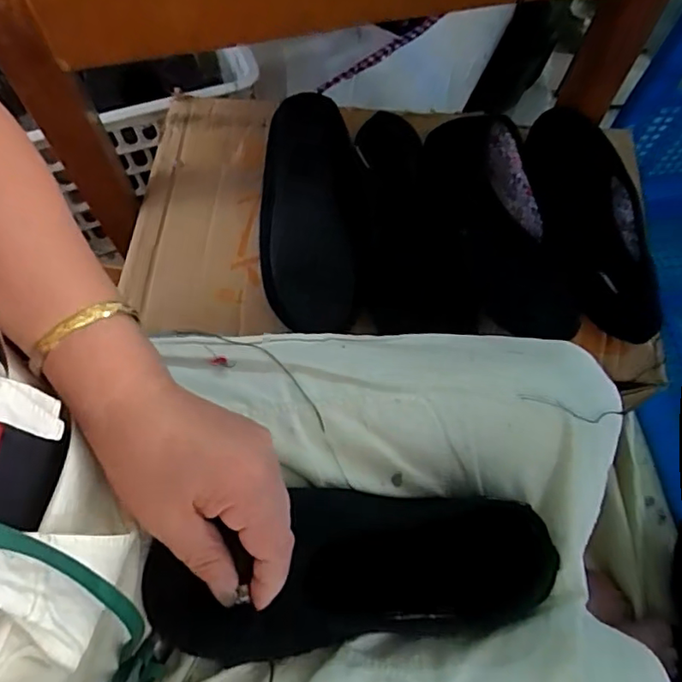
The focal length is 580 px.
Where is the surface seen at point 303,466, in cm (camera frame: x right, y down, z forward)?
(-2.4, 8.2, 37.8)

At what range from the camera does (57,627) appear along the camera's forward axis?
0.218 metres

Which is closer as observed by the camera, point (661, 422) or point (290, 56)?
point (661, 422)

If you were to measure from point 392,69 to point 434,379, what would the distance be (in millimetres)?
728

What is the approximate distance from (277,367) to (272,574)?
0.152m

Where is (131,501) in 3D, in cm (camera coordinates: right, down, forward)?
(-10.0, 7.7, 27.7)

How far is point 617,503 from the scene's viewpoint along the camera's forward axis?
0.740 m

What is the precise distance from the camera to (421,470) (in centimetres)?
38.8

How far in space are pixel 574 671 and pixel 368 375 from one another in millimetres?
213

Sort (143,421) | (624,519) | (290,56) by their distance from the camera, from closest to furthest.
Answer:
(143,421)
(624,519)
(290,56)

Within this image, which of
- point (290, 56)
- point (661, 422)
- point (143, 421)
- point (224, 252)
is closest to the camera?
point (143, 421)

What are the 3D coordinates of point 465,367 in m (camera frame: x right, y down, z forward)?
(0.088, 0.019, 0.408)

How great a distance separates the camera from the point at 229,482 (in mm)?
270

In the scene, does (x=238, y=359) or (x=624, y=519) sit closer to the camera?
(x=238, y=359)

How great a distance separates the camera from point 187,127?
0.663 meters

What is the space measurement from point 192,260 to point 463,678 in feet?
1.483

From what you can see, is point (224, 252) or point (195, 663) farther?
point (224, 252)

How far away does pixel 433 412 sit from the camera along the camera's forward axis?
391 millimetres

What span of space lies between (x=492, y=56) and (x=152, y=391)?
877 millimetres

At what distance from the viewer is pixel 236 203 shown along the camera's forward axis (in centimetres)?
61.7

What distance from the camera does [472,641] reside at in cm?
34.8

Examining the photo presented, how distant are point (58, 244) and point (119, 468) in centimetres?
11.9

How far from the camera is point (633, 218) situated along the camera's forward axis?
0.591 m
